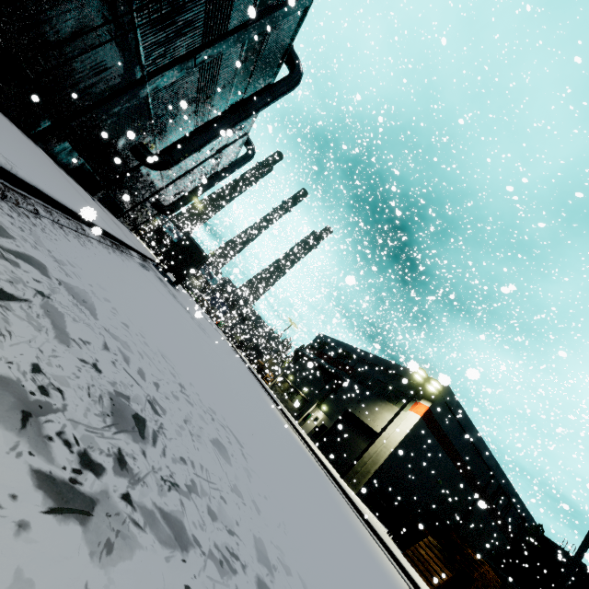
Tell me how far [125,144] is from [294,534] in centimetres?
1888

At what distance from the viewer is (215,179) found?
3123 cm

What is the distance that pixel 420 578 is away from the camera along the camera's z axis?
524 inches

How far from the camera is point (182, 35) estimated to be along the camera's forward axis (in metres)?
11.5

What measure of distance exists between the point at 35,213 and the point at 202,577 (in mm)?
5403

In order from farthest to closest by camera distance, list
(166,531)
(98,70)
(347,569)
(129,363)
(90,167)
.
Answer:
(90,167)
(98,70)
(347,569)
(129,363)
(166,531)

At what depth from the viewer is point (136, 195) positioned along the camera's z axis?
2436 centimetres

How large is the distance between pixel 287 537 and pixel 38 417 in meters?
3.16

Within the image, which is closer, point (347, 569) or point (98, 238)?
point (347, 569)

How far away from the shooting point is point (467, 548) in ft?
48.1

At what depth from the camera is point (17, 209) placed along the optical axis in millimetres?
3998

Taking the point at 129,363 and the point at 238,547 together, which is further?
the point at 129,363

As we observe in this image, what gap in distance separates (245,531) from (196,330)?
11.8 m

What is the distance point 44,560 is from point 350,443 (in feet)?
90.8

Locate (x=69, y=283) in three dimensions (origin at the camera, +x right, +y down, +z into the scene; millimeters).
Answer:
(-2731, -128, 3574)

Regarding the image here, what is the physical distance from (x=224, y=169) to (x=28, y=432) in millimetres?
33764

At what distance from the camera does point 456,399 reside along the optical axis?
23.9 meters

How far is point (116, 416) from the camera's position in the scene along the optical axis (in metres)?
2.23

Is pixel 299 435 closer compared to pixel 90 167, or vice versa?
pixel 90 167

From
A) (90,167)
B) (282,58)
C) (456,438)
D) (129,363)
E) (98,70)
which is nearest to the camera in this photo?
(129,363)

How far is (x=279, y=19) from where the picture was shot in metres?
14.7

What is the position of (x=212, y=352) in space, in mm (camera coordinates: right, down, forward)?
(-3498, 2443, 12508)

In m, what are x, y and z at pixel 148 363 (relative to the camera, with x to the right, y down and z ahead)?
(-1.90, 0.89, 3.84)
